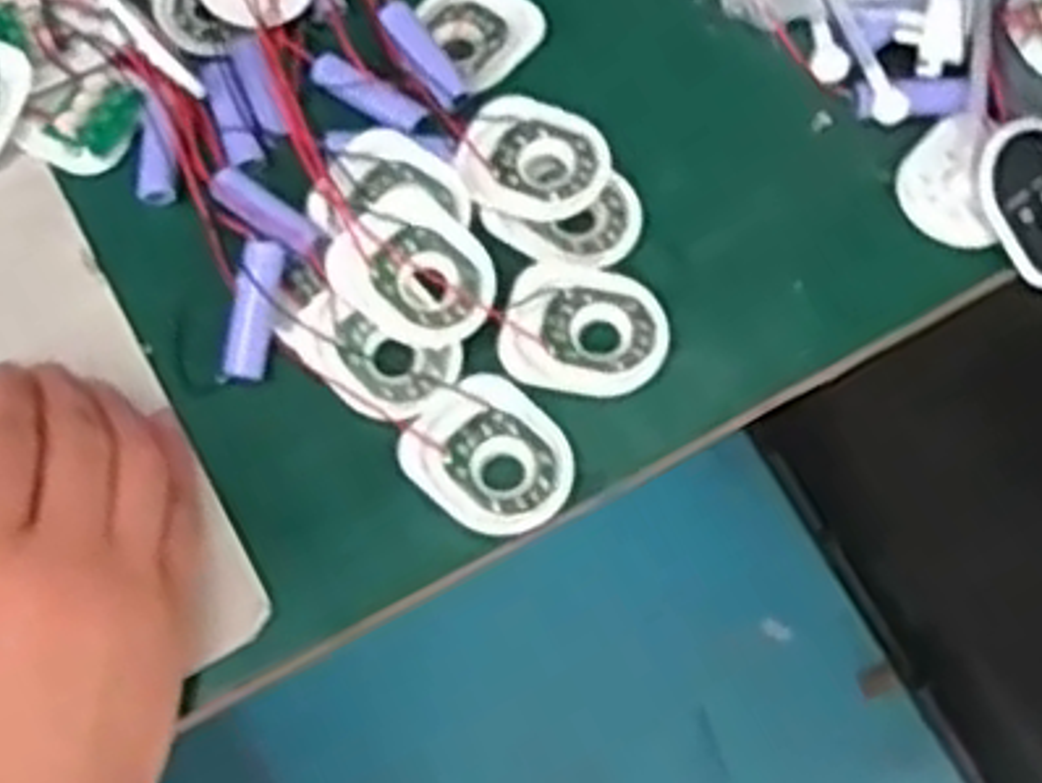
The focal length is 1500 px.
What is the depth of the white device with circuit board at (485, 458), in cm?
51.5
